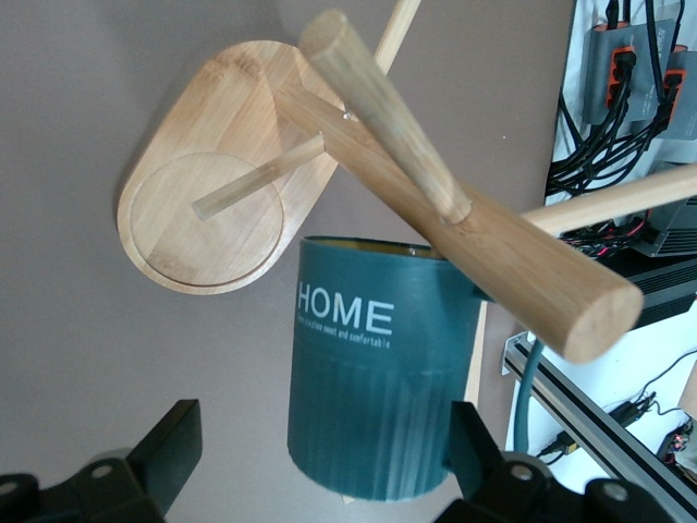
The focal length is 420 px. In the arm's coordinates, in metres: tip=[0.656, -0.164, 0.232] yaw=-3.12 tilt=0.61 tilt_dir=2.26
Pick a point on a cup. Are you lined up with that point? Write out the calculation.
Cup: at (376, 377)
Spot straight below the gripper: (325, 425)
Error right in the picture ≈ 0.019 m
Error up in the picture ≈ 0.025 m
Picture right, in the arm's axes = (cos(yaw), sin(yaw)) = (cos(-3.12), sin(-3.12)) = (-1.000, -0.022)
Picture up, in the arm's axes = (-sin(yaw), cos(yaw)) = (0.022, -1.000)
Move = error right · picture right + error up · picture up = 0.019 · (-1.000, -0.022) + 0.025 · (0.022, -1.000) = (-0.018, -0.025) m
New position = tip + move = (0.656, -0.164) + (-0.018, -0.025) = (0.638, -0.189) m
Length of the move = √((-0.018)² + (-0.025)²) = 0.031 m
Lined up (within 0.02 m)? 0.031 ≥ 0.02, so no
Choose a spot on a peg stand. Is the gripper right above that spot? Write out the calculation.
Peg stand: at (208, 207)
Spot straight below the gripper: (325, 425)
Error right in the picture ≈ -0.021 m
Error up in the picture ≈ 0.058 m
Picture right, in the arm's axes = (cos(yaw), sin(yaw)) = (cos(-3.12), sin(-3.12)) = (-1.000, -0.022)
Picture up, in the arm's axes = (-sin(yaw), cos(yaw)) = (0.022, -1.000)
Move = error right · picture right + error up · picture up = -0.021 · (-1.000, -0.022) + 0.058 · (0.022, -1.000) = (0.022, -0.058) m
New position = tip + move = (0.656, -0.164) + (0.022, -0.058) = (0.678, -0.222) m
Length of the move = √(0.022² + (-0.058)²) = 0.062 m
Lined up (within 0.02 m)? 0.062 ≥ 0.02, so no
